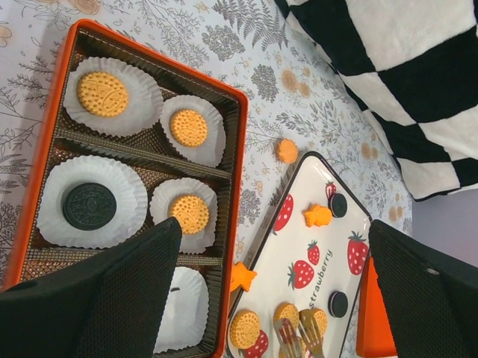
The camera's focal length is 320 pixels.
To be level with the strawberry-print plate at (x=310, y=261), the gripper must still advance 17.0 centimeters.
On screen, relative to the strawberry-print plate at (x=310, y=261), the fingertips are higher.
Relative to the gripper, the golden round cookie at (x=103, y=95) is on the left.
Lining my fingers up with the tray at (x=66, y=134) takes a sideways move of 18.5 centimeters to the left.
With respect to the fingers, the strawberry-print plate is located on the right.
